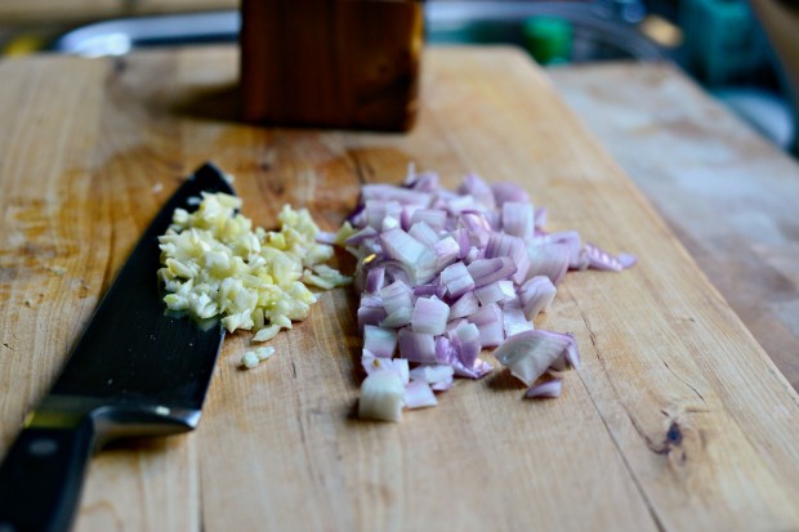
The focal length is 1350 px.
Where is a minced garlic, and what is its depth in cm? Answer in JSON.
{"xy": [244, 267], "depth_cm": 43.6}
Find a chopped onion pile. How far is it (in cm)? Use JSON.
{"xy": [456, 289], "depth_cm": 43.0}
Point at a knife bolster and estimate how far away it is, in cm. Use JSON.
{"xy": [112, 418], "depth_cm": 38.0}
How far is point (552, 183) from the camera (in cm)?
51.3
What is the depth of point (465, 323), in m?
0.42
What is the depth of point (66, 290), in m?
0.45
